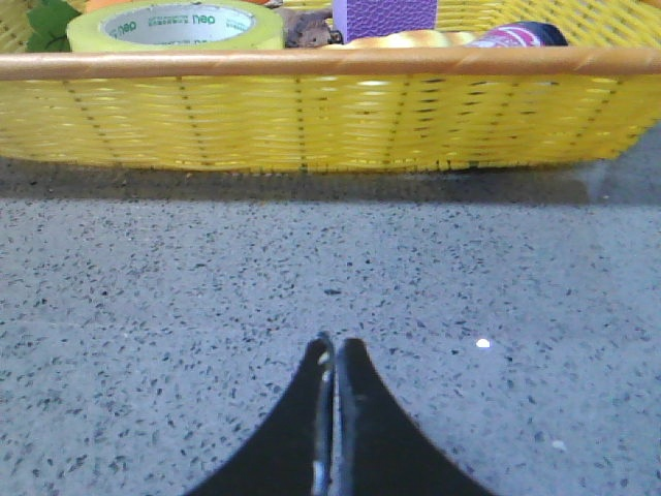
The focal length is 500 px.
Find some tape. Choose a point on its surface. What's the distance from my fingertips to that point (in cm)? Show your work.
Where the fingertips would meet: at (337, 374), depth ≈ 11.7 cm
Tape: at (177, 25), depth ≈ 30.8 cm
Ahead = object depth − fingertip depth = 30.8 − 11.7 = 19.1 cm
Right of the fingertips ≈ -9.6 cm
Down from the fingertips ≈ -16.0 cm
Straight-line distance = √(ahead² + right² + down²) = √(19.1² + (-9.6)² + (-16.0)²) = 26.7 cm
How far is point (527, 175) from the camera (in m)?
0.259
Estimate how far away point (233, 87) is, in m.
0.194
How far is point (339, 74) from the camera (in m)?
0.187
